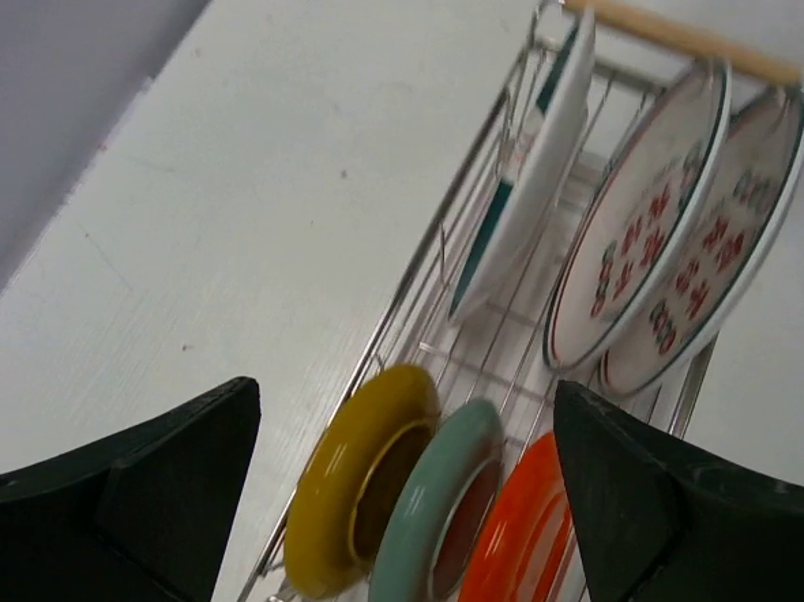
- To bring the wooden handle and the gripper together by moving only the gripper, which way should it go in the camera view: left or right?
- Right.
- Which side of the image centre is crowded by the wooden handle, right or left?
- Right.
